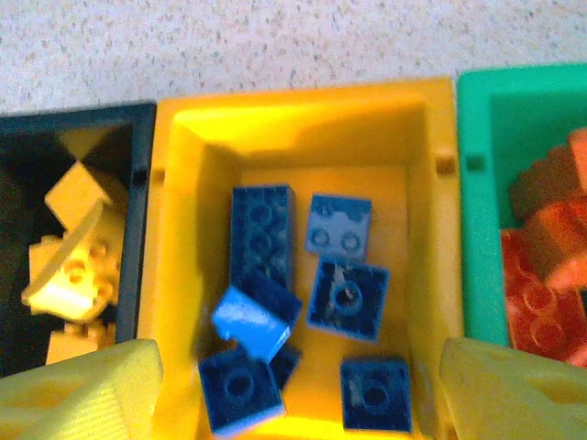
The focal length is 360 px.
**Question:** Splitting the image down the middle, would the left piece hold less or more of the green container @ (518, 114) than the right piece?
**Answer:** less

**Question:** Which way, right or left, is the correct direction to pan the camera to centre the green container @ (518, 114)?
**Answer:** right

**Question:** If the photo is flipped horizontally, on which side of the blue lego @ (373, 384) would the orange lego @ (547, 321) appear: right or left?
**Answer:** left

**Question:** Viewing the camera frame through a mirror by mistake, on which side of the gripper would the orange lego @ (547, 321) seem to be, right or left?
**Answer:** left

